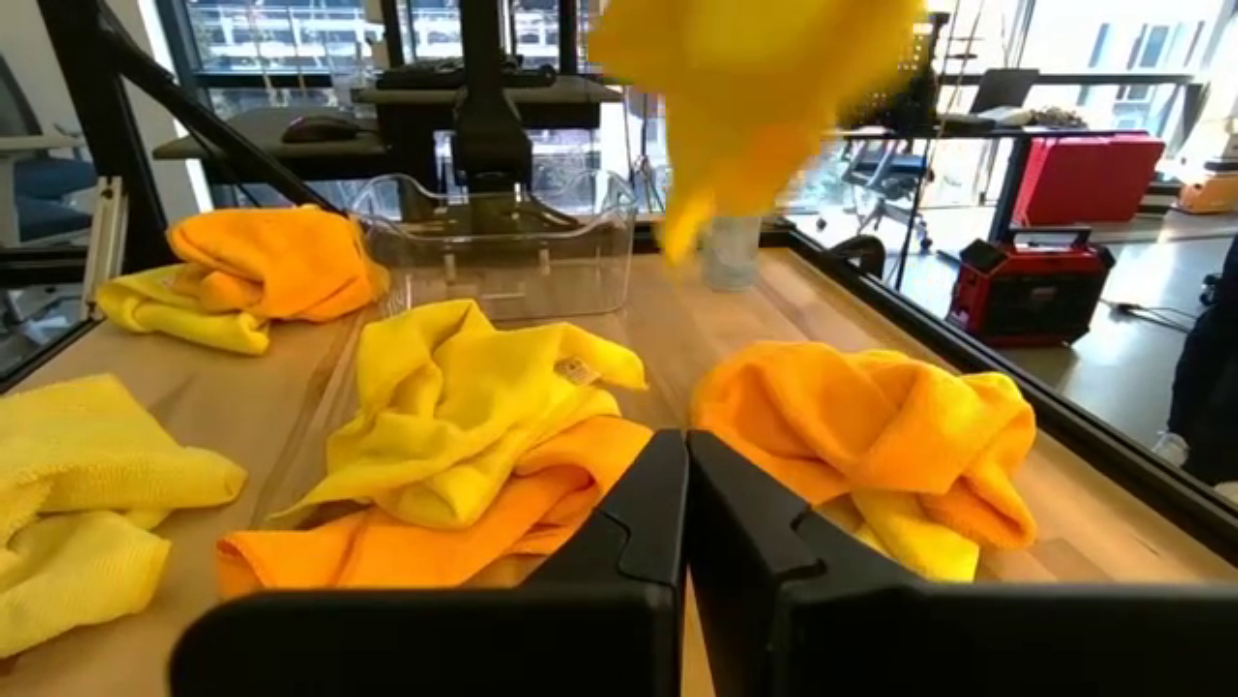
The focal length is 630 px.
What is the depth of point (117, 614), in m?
0.277
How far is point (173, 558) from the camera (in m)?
0.317
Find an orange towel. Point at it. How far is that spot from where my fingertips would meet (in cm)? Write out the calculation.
Where the fingertips would meet: pixel (691, 457), depth ≈ 10.9 cm
Orange towel: pixel (871, 436), depth ≈ 33.3 cm
Ahead = object depth - fingertip depth = 33.3 - 10.9 = 22.4 cm
Right of the fingertips ≈ 11.7 cm
Down from the fingertips ≈ 2.7 cm
Straight-line distance = sqrt(ahead^2 + right^2 + down^2) = sqrt(22.4^2 + 11.7^2 + 2.7^2) = 25.4 cm
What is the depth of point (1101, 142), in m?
3.429
